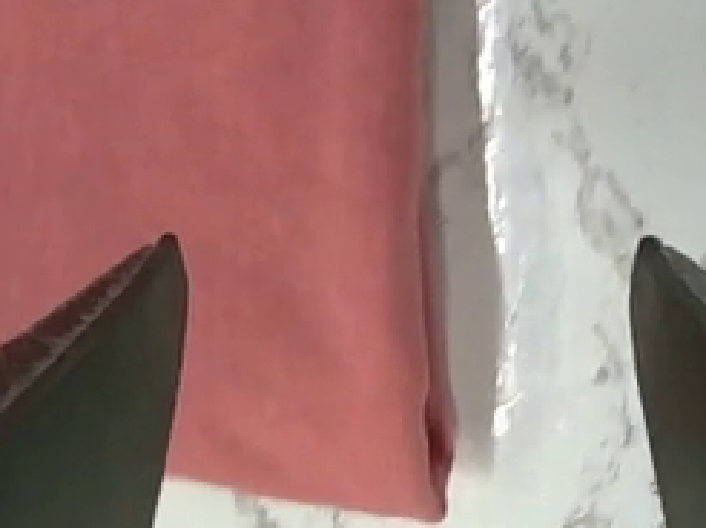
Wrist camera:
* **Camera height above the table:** 19 cm
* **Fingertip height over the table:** 7 cm
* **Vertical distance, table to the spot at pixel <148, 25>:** 2 cm
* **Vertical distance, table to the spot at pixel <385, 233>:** 2 cm
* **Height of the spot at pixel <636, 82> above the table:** 0 cm
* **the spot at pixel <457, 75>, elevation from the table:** 0 cm
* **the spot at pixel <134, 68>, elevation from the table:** 2 cm
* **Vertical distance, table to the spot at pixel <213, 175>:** 2 cm
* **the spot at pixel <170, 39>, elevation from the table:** 2 cm
